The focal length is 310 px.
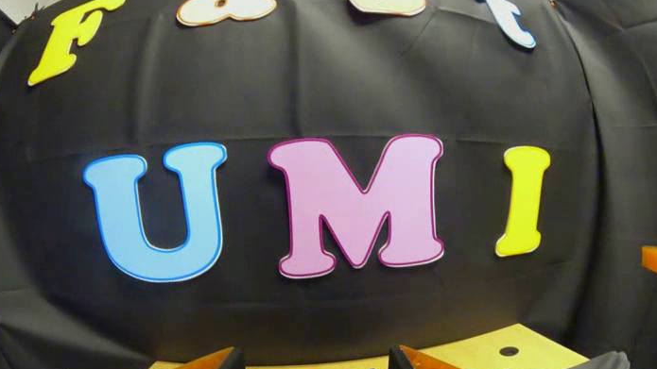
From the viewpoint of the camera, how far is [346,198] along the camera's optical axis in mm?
589

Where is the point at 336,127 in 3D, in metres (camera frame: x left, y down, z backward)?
(-0.015, -0.128, -0.591)

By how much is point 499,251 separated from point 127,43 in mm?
1047

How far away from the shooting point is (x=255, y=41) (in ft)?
1.888

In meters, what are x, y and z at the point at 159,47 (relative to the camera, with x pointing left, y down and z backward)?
(0.373, -0.366, -0.545)

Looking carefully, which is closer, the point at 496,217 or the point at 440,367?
the point at 440,367

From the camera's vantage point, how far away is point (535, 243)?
0.633m

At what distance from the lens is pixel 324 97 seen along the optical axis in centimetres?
58.9

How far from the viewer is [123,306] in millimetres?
550

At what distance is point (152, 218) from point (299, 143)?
0.349m

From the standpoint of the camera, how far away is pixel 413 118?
60.3 cm

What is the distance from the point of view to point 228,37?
0.568 m

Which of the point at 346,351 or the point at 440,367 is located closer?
the point at 440,367

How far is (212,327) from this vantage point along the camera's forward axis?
0.584 meters

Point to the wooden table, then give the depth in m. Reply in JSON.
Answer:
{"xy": [471, 353], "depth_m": 0.581}

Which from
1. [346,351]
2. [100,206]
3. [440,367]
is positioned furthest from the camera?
[346,351]

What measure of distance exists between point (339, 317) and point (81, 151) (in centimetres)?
73.8

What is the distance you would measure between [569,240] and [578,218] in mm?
76
